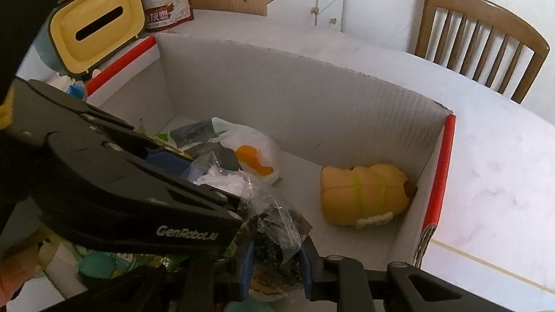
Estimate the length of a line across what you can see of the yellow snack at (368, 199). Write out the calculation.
True size ≈ 4.4 cm
Edge pixels: (367, 167), (369, 224)
Size in the image = sqrt((369 - 367)^2 + (224 - 167)^2) = 57 px
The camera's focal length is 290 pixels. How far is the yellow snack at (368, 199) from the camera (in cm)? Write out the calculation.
Depth = focal length * true size / size in the image = 290 * 4.4 / 57 = 22.4 cm
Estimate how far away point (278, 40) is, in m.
0.439
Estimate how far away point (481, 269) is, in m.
0.208
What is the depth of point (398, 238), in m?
0.210
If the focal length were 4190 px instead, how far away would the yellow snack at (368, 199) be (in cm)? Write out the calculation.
Depth = focal length * true size / size in the image = 4190 * 4.4 / 57 = 323.4 cm
